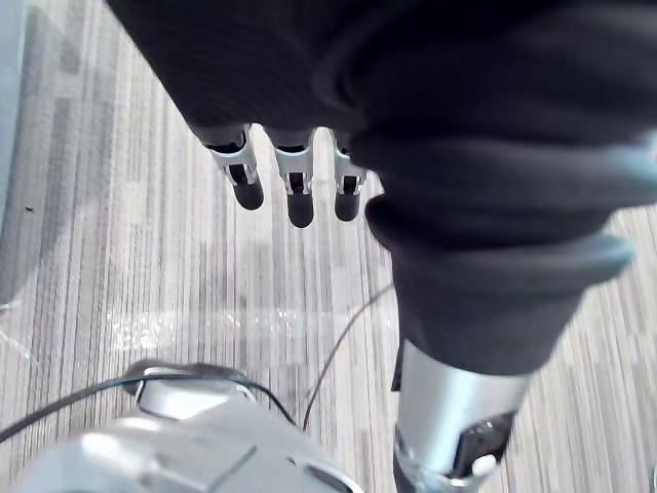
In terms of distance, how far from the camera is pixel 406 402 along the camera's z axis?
90 mm

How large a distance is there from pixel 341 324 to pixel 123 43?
2.221ft

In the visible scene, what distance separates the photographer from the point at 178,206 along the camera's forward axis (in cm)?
55.7

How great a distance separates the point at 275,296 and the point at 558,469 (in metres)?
0.90

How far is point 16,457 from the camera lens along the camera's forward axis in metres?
0.45

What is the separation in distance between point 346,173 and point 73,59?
0.68 meters

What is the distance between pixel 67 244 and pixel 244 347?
337 mm

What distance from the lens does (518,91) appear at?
4.0 cm

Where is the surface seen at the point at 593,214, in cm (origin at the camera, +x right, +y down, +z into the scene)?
(4.0, -0.7, 4.8)

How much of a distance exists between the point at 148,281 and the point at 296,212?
465 millimetres

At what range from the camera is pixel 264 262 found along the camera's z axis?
1.999ft

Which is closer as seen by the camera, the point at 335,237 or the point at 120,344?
the point at 120,344

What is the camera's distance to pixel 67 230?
503 mm

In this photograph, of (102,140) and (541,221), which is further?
(102,140)

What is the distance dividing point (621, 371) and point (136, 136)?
1.43m

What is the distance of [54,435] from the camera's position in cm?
47.0

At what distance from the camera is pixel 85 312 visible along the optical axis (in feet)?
1.64

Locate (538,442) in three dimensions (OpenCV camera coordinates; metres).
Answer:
(0.530, 0.483, 0.813)

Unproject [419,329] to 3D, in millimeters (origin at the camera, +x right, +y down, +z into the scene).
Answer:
(19, 16, 70)

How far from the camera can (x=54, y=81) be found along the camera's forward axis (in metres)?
0.52

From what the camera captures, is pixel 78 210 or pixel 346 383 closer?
pixel 78 210
